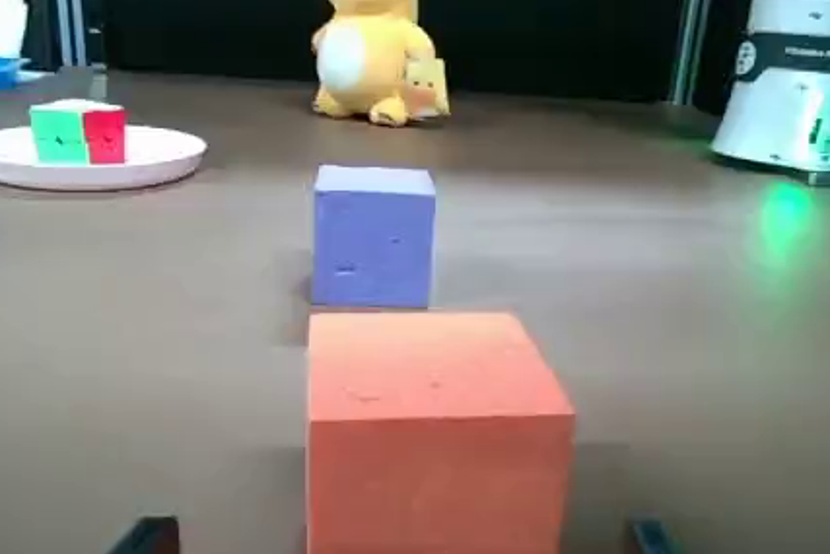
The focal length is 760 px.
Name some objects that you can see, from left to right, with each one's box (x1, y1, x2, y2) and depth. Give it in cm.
1. red and green cube: [29, 99, 126, 165]; 58.3 cm
2. purple cube: [313, 165, 435, 307]; 37.5 cm
3. yellow plush toy: [402, 58, 449, 121]; 96.1 cm

